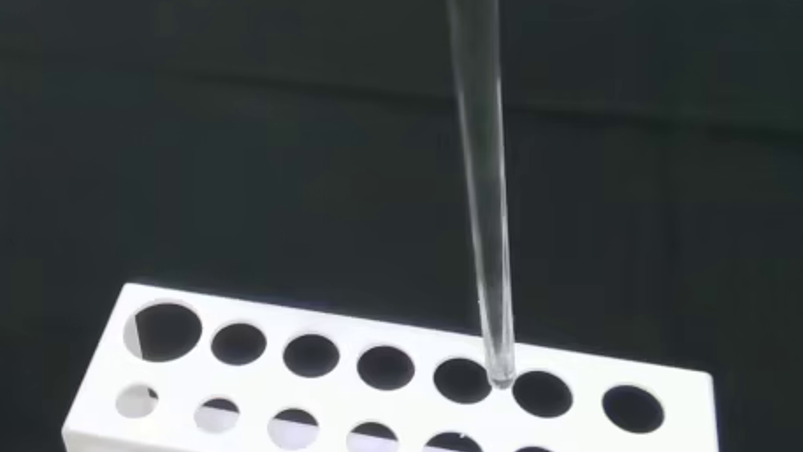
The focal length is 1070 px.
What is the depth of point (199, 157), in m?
0.629
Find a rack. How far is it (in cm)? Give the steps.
Position in the image: (390, 400)
Edges: (69, 411), (716, 411)
Apparent size = 716 - 69 = 647 px
Actual size: about 23.4 cm
Depth = focal length * actual size / apparent size = 1070 * 23.4 / 647 = 38.7 cm
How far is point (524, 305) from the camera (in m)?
0.538
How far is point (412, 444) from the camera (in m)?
0.384
